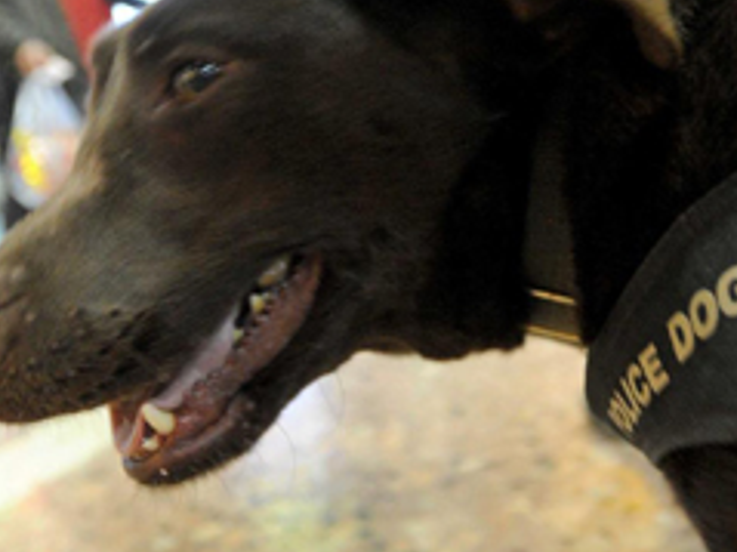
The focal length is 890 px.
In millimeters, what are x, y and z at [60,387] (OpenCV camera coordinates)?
(-304, 109, 939)

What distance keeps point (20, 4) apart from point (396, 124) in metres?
3.35

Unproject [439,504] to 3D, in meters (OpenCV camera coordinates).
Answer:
(0.13, 0.40, 1.61)

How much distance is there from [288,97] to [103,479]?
5.06ft

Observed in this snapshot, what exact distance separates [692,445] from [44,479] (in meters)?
1.97

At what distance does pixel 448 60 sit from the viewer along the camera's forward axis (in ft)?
2.80

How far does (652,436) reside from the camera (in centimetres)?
68

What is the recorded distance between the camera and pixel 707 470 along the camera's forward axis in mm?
637

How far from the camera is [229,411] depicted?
0.97 meters

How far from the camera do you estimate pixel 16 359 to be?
3.12ft

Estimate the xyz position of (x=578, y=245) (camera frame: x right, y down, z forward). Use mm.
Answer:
(189, -28, 771)

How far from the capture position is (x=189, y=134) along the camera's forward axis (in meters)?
0.93

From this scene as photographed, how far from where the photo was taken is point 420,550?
1.47 m

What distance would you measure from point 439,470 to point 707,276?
1216mm

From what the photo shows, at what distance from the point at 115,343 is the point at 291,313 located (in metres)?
0.18

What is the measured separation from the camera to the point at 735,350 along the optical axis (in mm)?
568

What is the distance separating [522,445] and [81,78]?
2.86 meters

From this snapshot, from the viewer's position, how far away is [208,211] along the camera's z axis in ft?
3.02
